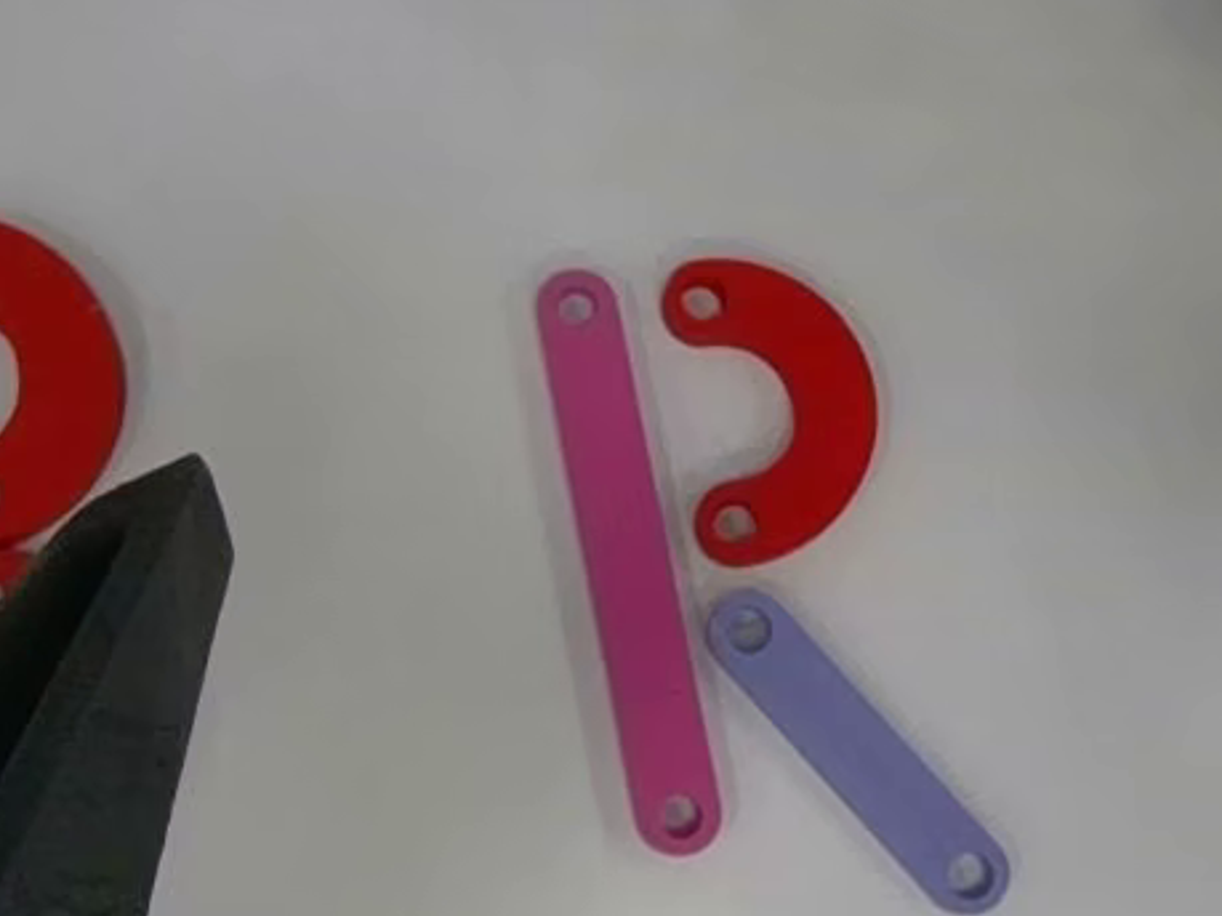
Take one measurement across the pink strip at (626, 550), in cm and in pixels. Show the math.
Real span ≈ 13.0 cm
Opposite edges: (570, 269), (687, 854)
Span in pixels = √((687 - 570)² + (854 - 269)²) = 597 px
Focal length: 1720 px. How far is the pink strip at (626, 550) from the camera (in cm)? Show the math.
Distance from the camera = focal length · real span / span in pixels = 1720 · 13.0 / 597 = 37.5 cm
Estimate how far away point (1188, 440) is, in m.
0.400
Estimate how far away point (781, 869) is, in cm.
36.9
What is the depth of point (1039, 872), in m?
0.378
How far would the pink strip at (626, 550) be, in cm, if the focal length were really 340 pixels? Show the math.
Distance from the camera = focal length · real span / span in pixels = 340 · 13.0 / 597 = 7.4 cm
